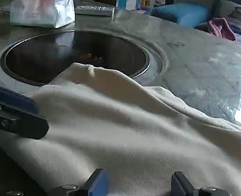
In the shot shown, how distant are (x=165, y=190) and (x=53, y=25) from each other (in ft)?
1.37

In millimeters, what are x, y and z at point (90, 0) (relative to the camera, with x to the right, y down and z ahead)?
(-329, -1040, 2573)

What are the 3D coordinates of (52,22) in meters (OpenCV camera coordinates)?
(-0.136, -0.150, 0.481)

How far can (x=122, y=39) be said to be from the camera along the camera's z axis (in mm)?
482

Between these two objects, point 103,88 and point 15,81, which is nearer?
point 103,88

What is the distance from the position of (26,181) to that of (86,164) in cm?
5.0

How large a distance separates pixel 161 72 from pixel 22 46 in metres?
0.24

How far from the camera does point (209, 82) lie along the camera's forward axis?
1.166 feet

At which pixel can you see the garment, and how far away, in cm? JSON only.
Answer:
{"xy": [138, 132], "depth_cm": 21.0}

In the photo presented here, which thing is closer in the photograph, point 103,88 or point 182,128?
point 182,128

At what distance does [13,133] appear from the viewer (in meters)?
0.19

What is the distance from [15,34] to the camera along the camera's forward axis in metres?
0.47

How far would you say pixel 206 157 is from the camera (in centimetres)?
18.7

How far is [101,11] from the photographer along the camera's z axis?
24.39 inches

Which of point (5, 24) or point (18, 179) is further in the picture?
point (5, 24)

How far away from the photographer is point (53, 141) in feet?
0.63

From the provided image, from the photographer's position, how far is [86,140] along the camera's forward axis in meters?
0.20

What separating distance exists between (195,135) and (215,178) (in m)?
0.05
